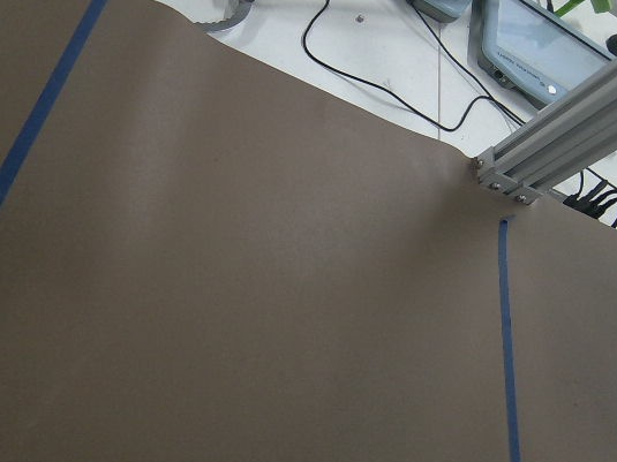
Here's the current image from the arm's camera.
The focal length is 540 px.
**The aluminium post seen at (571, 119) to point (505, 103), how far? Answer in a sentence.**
distance from the aluminium post seen at (571, 119) to point (505, 103) is roughly 38.4 cm

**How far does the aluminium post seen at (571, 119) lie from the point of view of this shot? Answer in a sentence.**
Seen from the camera, the aluminium post seen at (571, 119) lies at a depth of 43.5 cm.

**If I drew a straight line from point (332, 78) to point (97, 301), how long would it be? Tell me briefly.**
Straight-line distance, point (332, 78) to point (97, 301): 43.1 cm.

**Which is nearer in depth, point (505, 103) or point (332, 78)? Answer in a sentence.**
Of point (505, 103) and point (332, 78), the shallower in depth is point (332, 78).

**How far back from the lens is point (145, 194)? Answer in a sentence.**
The range from the camera to point (145, 194) is 35.9 cm.

